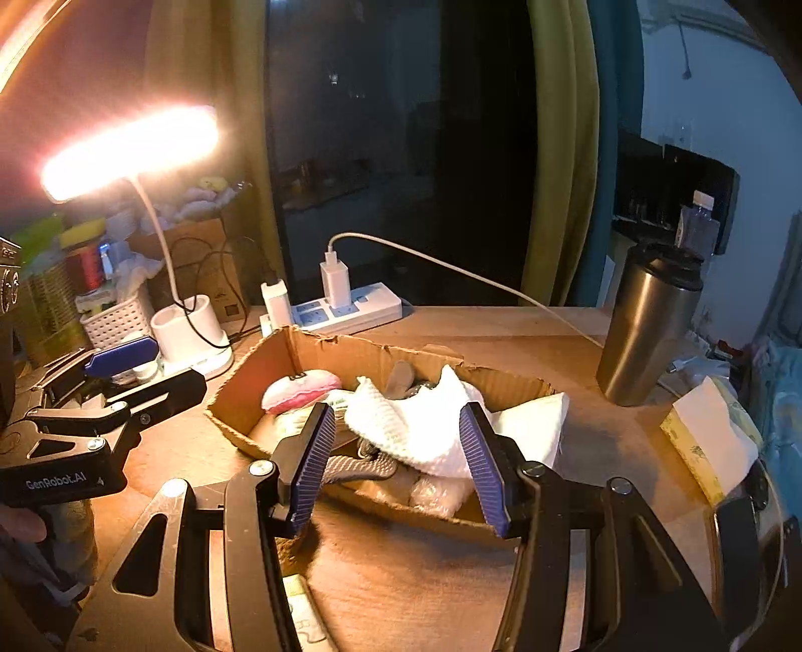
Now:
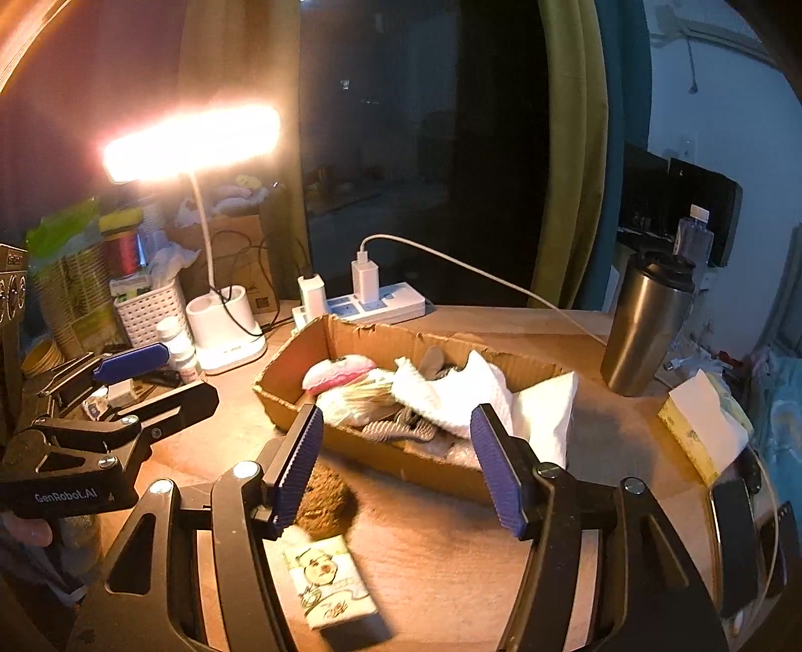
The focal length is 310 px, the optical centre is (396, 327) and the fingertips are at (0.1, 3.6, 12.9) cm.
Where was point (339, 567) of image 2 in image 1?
[294, 608]
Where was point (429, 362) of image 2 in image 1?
[397, 378]
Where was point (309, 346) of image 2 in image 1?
[268, 362]
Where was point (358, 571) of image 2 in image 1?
[317, 611]
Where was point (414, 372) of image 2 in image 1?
[374, 395]
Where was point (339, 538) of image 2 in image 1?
[295, 578]
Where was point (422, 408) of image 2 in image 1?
[380, 441]
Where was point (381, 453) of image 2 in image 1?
[335, 490]
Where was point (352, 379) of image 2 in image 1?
[314, 399]
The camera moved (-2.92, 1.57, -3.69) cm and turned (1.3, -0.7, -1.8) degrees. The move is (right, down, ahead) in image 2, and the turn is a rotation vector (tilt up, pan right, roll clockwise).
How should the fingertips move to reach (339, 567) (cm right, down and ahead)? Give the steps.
Same point in image 1: (294, 608)
Lens distortion: too large to triangulate
Depth ≈ 15.7 cm
Right of the camera ≈ -3.8 cm
Down from the camera ≈ 15.8 cm
From the fingertips = (right, down, depth) - fingertips = (-3.8, 15.8, 15.7) - (0.1, 3.6, 12.9) = (-3.9, 12.2, 2.8) cm
Is that point where the fingertips would close? no
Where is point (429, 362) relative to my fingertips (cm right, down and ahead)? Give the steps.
Same point in image 1: (397, 378)
Lens distortion: small
With the camera's turn undone = (397, 378) rotated by (-1.3, 0.7, 1.8) degrees = (399, 385)
Parallax in x = 399 - 429 = -30 px
Pixels from centre = 399 - 396 = 3 px
Depth = (focal length × move right - pixels from centre × move ahead) / parallax = (310 × (-2.92) - 3 × (-3.69)) / (-30) = (-905.2 - (-11.07)) / (-30) = -894.13 / (-30) = 29.8 cm
Right of the camera = (x - centre x) × depth / focal length = (429 - 396) × 29.8 / 310 = 3.2 cm
Down from the camera = (y - centre y) × depth / focal length = (362 - 327) × 29.8 / 310 = 3.4 cm
From the fingertips = (right, down, depth) - fingertips = (3.2, 3.4, 29.8) - (0.1, 3.6, 12.9) = (3.1, -0.2, 16.9) cm
Is that point where the fingertips would close? no
